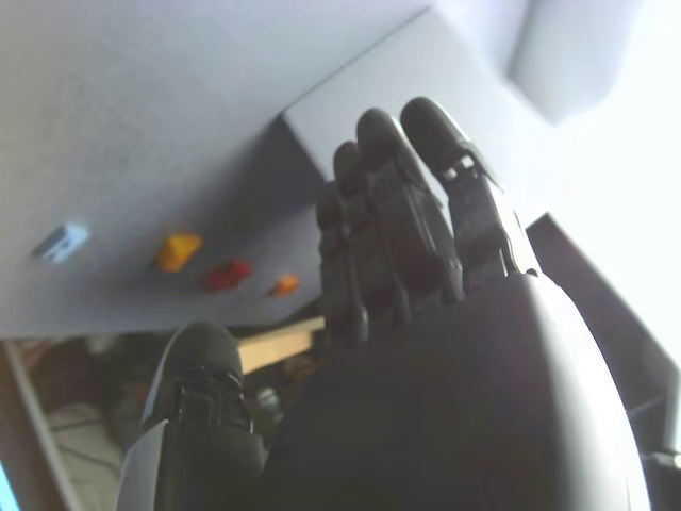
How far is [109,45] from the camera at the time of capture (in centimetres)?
16.8

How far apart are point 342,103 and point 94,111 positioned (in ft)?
0.51

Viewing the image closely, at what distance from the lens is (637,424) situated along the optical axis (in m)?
0.50

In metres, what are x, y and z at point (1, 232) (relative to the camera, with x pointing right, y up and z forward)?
(-0.241, 0.026, 0.227)

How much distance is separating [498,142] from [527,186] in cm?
3.7

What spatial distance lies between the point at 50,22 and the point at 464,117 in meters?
0.23

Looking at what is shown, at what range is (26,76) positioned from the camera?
16.0 cm

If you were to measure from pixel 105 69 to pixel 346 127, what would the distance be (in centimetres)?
14.5

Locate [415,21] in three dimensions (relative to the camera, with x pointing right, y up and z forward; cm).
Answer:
(3.8, 18.5, 25.8)

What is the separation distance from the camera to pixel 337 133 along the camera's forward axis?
259 mm

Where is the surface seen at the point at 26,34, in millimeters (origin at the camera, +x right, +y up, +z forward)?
(-148, 104, 146)

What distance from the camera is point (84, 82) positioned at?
0.582ft

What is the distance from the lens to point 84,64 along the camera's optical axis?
170 mm

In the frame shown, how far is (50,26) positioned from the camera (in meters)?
0.15

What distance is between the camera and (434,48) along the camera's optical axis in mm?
253

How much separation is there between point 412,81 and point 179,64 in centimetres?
15.2

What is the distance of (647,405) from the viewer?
19.53 inches

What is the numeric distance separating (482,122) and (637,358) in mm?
486
